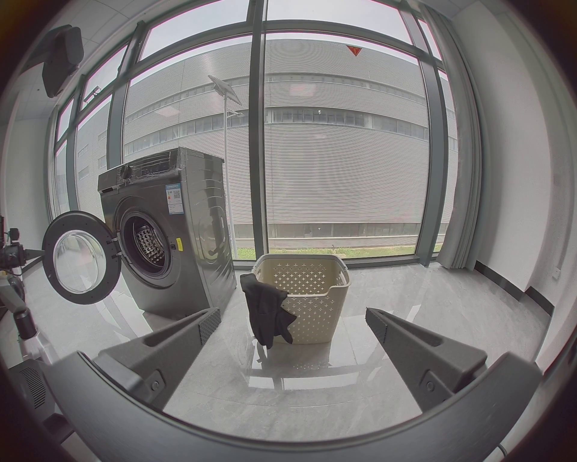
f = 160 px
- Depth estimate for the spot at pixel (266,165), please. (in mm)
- 1031 millimeters.
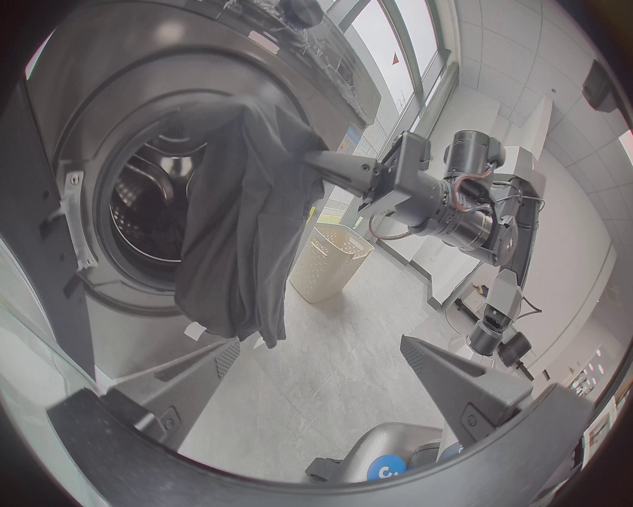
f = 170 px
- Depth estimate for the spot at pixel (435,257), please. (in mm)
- 2337 millimeters.
